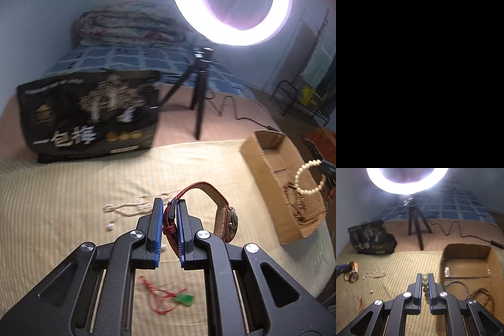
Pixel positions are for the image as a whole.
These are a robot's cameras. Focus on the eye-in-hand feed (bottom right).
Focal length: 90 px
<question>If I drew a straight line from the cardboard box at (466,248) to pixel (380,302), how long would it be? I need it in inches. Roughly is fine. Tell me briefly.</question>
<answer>approx 11 inches</answer>
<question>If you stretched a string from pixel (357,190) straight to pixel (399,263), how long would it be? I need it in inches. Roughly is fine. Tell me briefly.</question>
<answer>Looks like 28 inches.</answer>
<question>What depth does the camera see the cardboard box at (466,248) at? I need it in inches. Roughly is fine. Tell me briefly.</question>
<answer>Around 11 inches.</answer>
